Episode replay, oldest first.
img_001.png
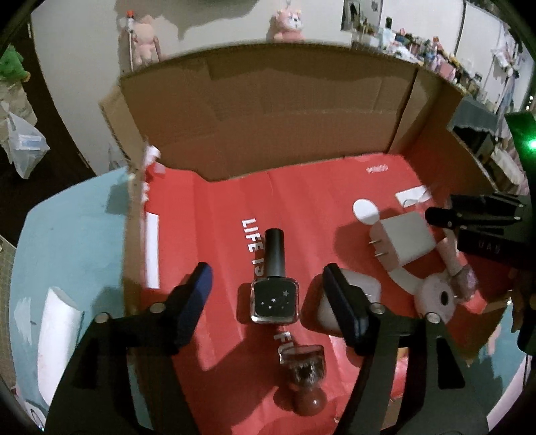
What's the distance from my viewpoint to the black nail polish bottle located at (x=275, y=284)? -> 5.4 inches.
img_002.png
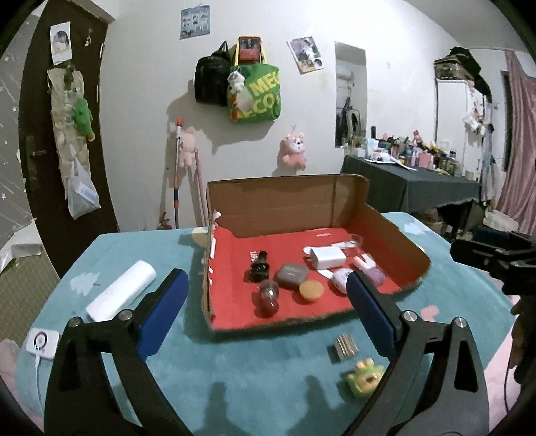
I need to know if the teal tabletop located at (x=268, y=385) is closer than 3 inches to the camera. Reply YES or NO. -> NO.
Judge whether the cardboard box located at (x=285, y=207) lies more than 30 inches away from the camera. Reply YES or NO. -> NO.
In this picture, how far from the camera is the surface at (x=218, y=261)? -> 13.7 inches.
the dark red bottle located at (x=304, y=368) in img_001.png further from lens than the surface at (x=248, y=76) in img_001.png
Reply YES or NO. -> NO.
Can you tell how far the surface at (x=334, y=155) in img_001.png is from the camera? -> 9.1 inches.
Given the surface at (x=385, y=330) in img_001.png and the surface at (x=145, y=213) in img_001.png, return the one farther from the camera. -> The surface at (x=145, y=213) in img_001.png.
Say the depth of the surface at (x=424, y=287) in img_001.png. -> 5.2 inches.
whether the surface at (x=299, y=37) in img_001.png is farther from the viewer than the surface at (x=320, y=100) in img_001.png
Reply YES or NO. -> YES.
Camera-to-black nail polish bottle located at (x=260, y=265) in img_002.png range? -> 13.8 inches.
